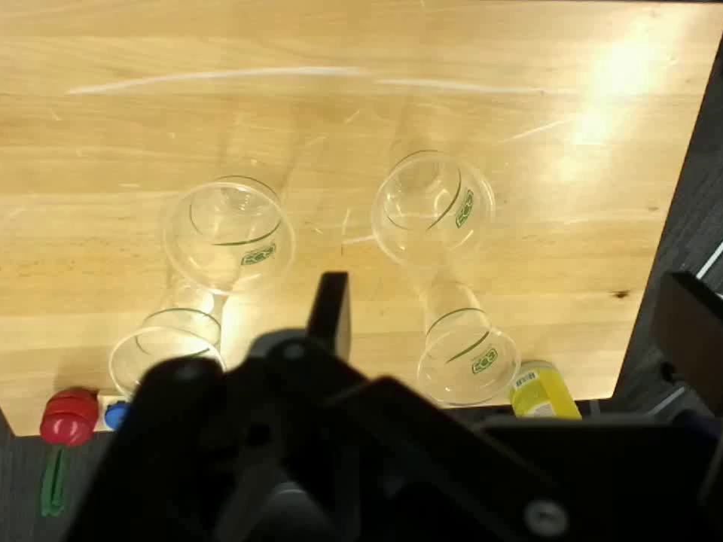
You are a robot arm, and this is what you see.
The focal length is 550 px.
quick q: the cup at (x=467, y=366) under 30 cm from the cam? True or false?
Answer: false
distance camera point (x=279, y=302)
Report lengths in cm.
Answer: 58.1 cm from the camera.
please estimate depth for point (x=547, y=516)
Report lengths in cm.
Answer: Its depth is about 6.5 cm.
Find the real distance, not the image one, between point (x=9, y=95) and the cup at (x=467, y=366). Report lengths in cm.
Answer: ~50.4 cm
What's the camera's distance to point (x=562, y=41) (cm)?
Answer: Depth: 45.3 cm.
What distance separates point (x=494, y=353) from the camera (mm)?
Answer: It's 626 mm away.
